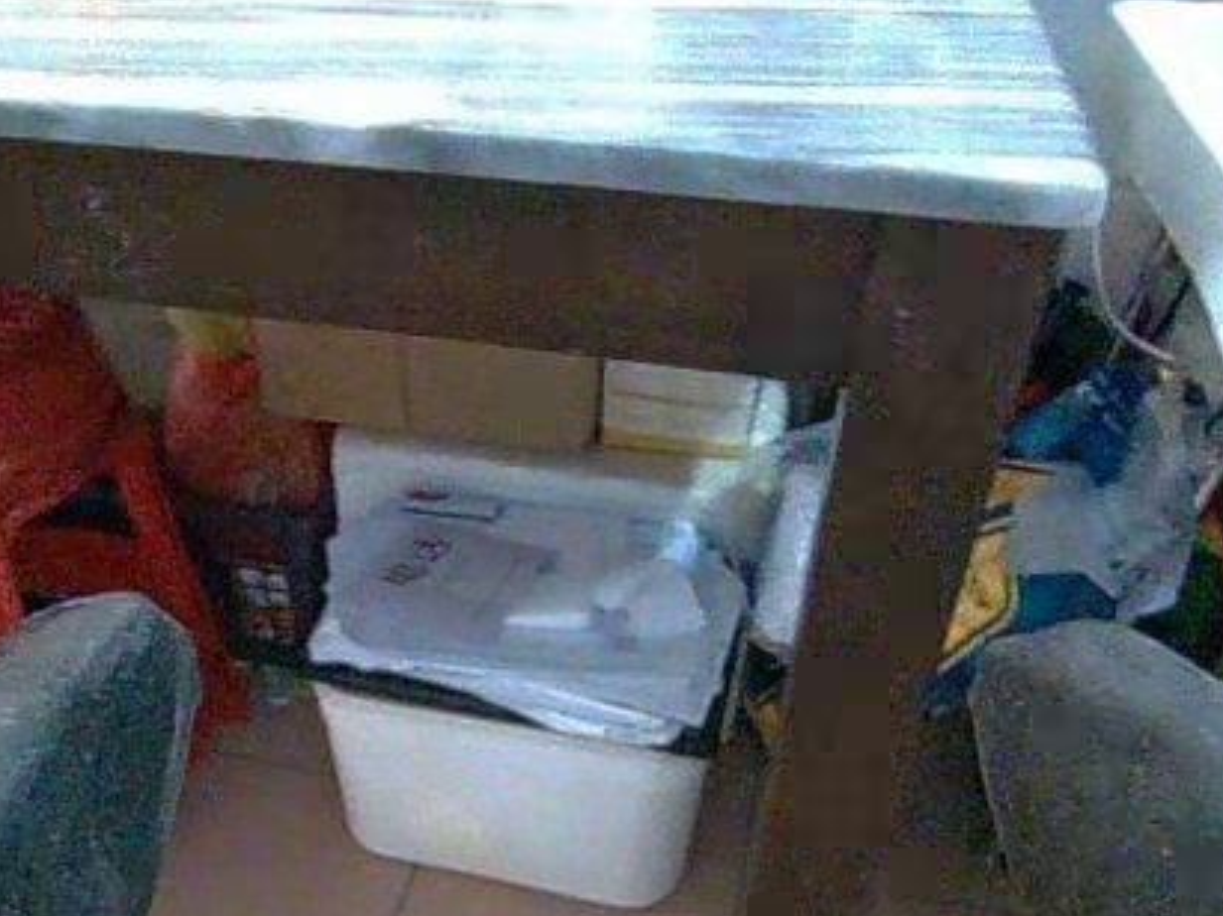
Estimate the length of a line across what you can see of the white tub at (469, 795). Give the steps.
True size ≈ 28.6 cm
Opposite edges: (337, 769), (687, 838)
Size in the image = √((687 − 337)² + (838 − 769)²) = 357 px
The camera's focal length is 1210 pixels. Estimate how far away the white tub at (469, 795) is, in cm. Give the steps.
Distance from the camera = focal length × true size ÷ size in the image = 1210 × 28.6 ÷ 357 = 96.9 cm
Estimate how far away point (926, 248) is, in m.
0.422
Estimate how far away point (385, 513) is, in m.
1.010
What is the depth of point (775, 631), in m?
0.928
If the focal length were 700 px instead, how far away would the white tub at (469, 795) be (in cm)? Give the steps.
Distance from the camera = focal length × true size ÷ size in the image = 700 × 28.6 ÷ 357 = 56.1 cm
